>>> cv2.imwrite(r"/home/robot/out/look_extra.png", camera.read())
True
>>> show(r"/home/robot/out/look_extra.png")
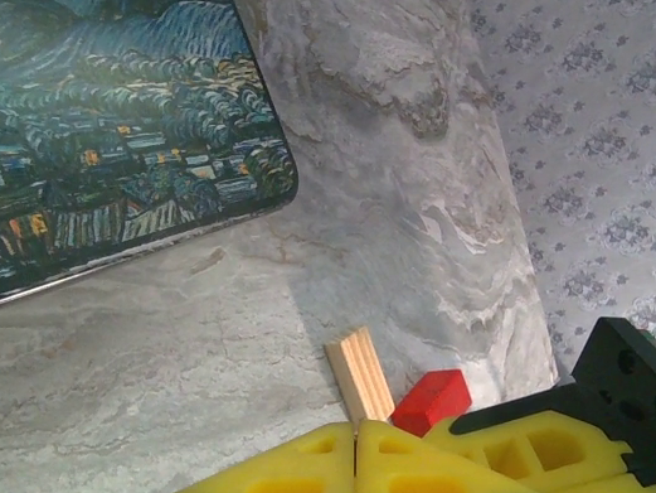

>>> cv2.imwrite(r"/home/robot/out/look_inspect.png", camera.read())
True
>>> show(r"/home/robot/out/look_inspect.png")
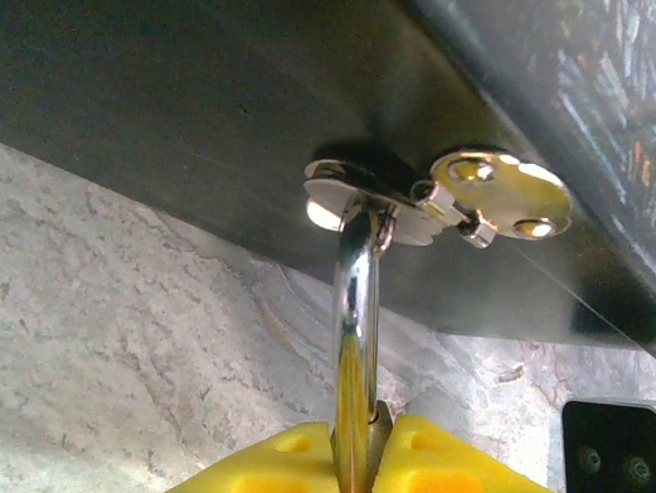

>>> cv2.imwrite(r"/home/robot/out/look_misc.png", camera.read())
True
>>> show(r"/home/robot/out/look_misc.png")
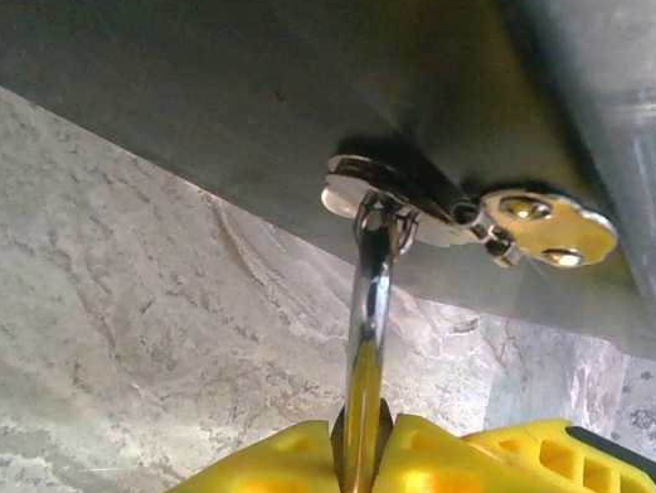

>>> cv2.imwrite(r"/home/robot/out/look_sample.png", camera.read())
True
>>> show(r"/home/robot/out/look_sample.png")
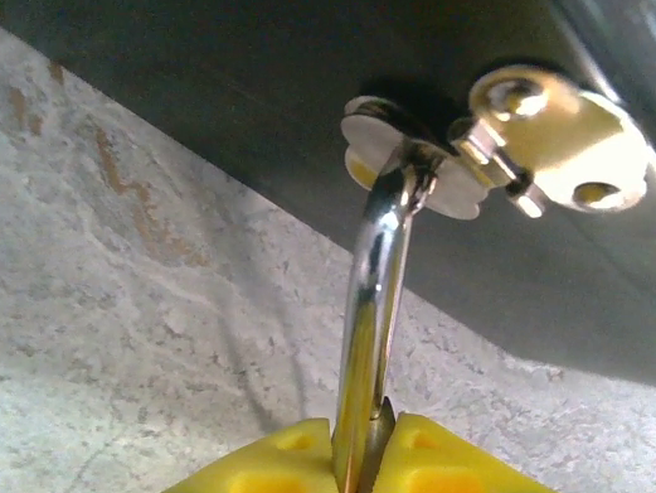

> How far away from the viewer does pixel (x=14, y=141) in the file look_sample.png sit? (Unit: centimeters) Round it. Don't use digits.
Nine centimetres.
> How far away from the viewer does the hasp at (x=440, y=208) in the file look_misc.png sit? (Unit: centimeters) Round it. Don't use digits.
Seven centimetres.
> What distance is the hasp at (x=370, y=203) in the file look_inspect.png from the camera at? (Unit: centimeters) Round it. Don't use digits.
Seven centimetres.
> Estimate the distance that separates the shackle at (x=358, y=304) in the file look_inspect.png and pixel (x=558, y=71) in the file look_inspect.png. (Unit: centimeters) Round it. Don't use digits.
Four centimetres.
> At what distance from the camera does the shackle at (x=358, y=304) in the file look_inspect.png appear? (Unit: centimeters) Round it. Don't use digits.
Seven centimetres.
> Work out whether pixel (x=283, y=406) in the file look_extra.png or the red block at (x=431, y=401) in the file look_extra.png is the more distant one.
The red block at (x=431, y=401) in the file look_extra.png.
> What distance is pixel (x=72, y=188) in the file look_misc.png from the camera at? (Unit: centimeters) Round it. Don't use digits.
Nine centimetres.
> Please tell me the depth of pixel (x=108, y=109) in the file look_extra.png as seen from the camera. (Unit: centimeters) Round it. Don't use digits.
Fourteen centimetres.
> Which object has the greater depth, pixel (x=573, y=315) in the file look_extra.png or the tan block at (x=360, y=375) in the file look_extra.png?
Pixel (x=573, y=315) in the file look_extra.png.
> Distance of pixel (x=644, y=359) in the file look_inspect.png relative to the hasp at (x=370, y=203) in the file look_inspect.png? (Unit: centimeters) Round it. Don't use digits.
Forty centimetres.
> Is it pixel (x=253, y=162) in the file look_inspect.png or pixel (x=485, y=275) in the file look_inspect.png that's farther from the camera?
Pixel (x=485, y=275) in the file look_inspect.png.
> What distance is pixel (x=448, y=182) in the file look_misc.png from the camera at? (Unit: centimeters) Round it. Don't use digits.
Seven centimetres.
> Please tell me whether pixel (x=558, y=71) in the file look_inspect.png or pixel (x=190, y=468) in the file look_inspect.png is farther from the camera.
Pixel (x=190, y=468) in the file look_inspect.png.
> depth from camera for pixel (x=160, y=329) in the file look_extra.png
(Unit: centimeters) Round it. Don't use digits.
Twenty-three centimetres.
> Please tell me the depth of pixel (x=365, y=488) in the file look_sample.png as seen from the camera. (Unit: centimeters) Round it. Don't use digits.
Seven centimetres.
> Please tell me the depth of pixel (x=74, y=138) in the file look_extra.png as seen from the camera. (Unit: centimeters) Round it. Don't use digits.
Thirteen centimetres.
